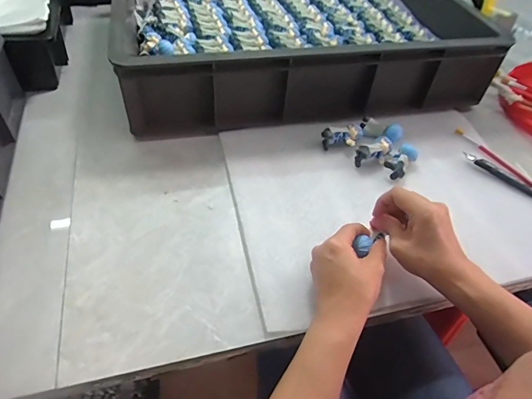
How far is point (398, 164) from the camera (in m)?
0.534
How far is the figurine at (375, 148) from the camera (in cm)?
55.7
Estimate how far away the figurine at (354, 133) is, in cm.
57.4
